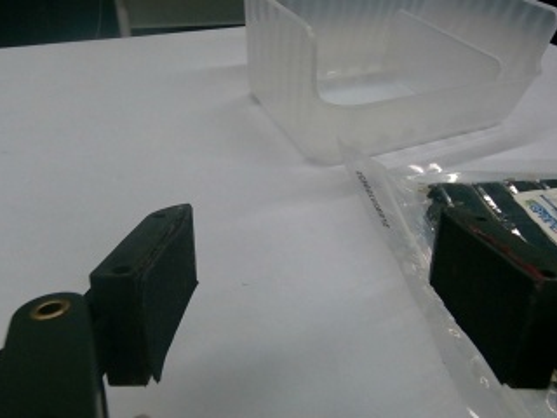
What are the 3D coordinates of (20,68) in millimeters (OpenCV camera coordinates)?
(-230, -125, 334)

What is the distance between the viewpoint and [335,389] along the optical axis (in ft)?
0.531

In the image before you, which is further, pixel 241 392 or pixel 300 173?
pixel 300 173

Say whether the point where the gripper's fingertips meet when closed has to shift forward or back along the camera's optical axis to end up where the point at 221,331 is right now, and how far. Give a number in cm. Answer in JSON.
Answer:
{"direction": "forward", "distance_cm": 6.2}

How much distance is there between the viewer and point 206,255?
8.16 inches

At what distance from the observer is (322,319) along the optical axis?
186mm

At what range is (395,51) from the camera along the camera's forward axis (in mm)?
377

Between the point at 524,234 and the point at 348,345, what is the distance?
12.8 centimetres

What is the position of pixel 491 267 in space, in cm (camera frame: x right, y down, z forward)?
(4.6, 1.2, 8.0)

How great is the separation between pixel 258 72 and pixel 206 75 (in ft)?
0.260

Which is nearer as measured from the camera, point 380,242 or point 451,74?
point 380,242

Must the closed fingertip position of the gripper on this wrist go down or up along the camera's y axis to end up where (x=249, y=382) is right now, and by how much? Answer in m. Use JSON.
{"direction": "down", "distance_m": 0.066}

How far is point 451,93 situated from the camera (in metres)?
0.276

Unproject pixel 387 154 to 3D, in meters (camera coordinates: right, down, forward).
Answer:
(0.085, -0.043, 0.295)

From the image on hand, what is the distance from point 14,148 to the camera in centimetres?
25.7

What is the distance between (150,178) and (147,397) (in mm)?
139

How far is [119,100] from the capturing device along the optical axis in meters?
0.311

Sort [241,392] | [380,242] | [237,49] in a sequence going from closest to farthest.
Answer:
[241,392] < [380,242] < [237,49]

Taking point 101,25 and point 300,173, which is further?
point 101,25

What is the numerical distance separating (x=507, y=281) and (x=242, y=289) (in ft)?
0.450

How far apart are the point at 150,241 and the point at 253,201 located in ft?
0.534

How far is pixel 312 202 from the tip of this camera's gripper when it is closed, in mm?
133

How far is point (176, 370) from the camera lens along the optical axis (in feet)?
0.529

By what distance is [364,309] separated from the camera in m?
0.192

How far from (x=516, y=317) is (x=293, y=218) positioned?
0.166 metres

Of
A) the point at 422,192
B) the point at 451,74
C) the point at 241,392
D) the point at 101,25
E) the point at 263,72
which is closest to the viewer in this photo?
the point at 241,392

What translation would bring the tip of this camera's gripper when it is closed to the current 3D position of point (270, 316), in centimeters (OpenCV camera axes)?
(-1.3, 4.5, 7.1)
